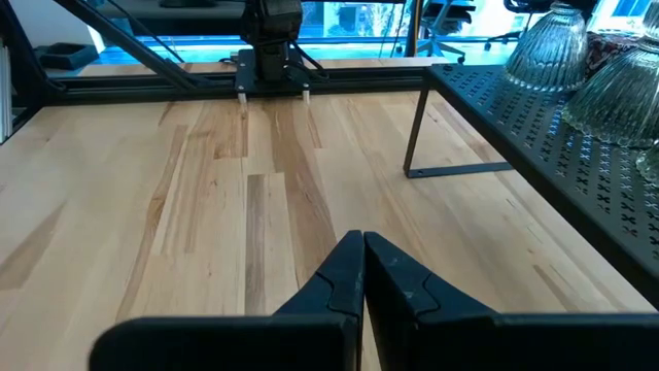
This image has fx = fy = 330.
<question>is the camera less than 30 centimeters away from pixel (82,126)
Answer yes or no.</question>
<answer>No</answer>
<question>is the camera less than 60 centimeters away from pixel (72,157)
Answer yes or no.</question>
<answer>Yes</answer>
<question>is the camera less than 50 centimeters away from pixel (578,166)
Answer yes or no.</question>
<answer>Yes</answer>
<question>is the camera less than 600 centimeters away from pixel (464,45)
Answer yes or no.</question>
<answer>Yes</answer>
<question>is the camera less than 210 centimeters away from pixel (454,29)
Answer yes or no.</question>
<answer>No</answer>
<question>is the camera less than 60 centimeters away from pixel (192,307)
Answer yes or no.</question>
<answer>Yes</answer>
